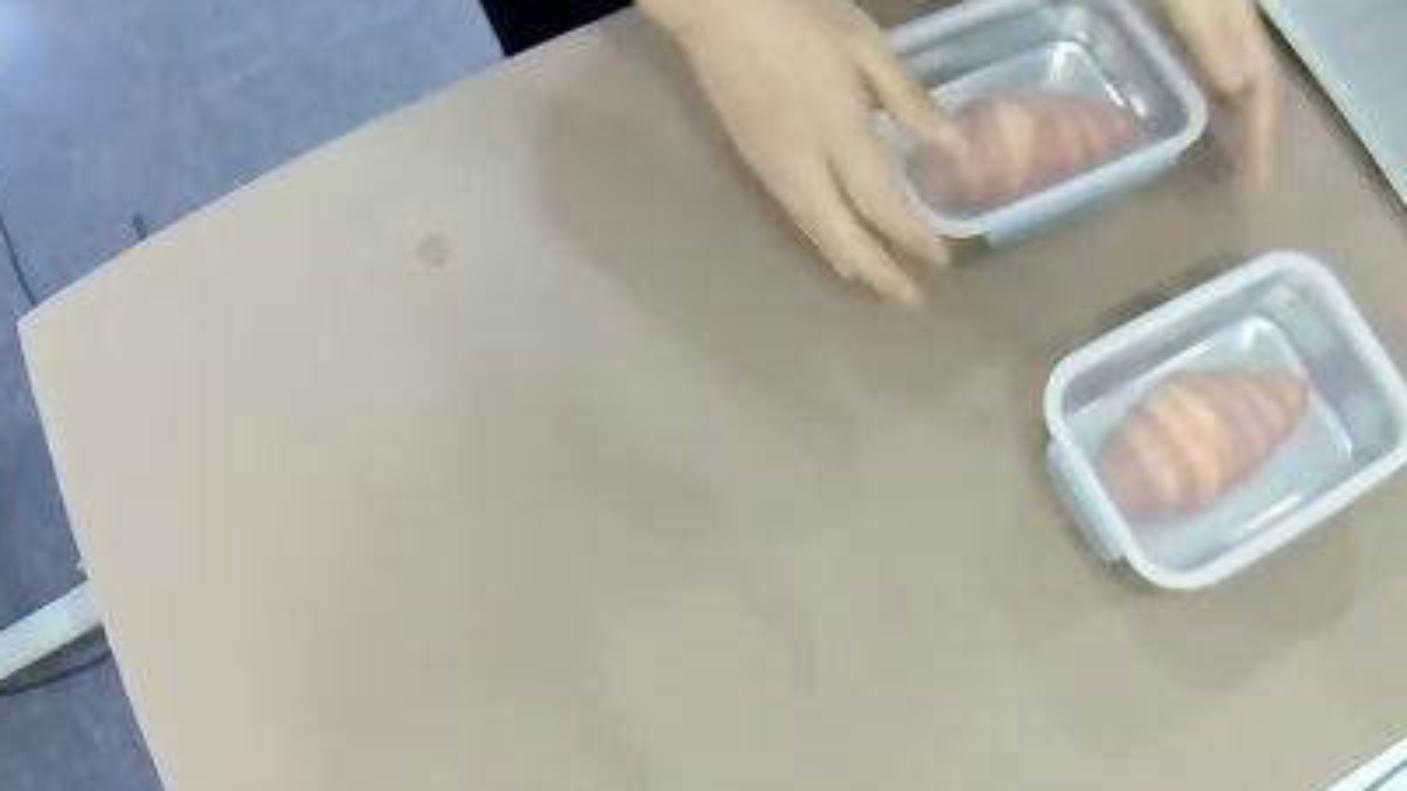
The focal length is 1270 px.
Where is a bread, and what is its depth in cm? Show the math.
Pixel: (1202, 432)
Opposite edges: (1168, 379), (1237, 484)
Size in the image = √((1237 − 1168)² + (484 − 379)²) = 126 px
Real size ≈ 6.6 cm
Distance from the camera = focal length × real size / size in the image = 1270 × 6.6 / 126 = 66.5 cm
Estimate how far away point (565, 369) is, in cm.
66.8
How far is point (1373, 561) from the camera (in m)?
0.67
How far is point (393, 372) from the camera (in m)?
0.66
